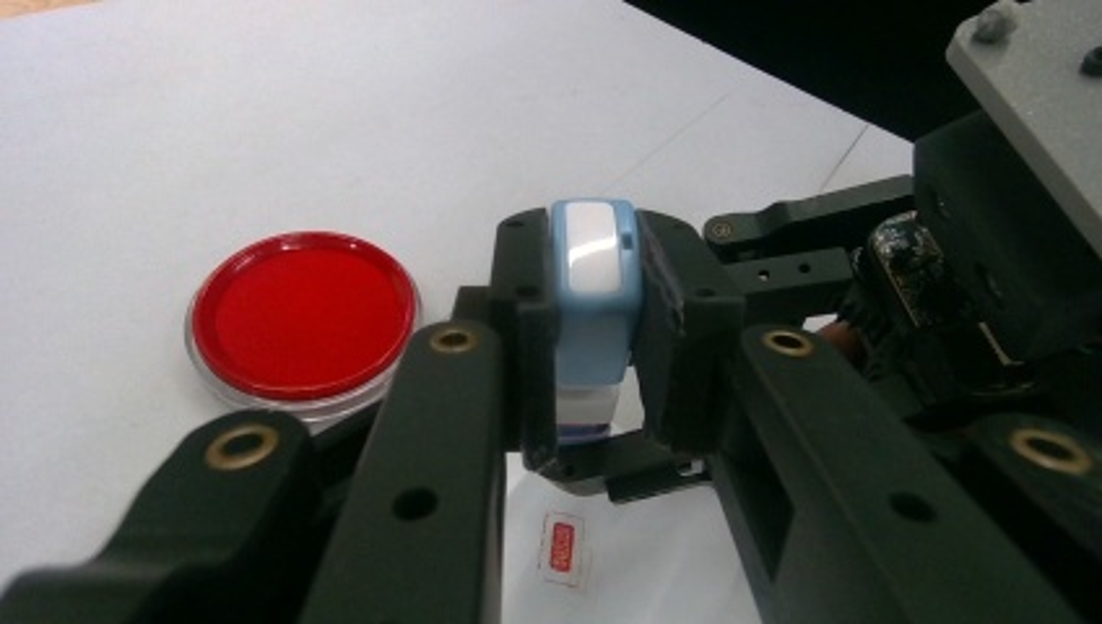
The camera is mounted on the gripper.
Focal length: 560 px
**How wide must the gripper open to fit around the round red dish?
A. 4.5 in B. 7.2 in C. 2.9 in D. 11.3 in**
C.

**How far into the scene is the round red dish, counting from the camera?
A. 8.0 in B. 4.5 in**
A.

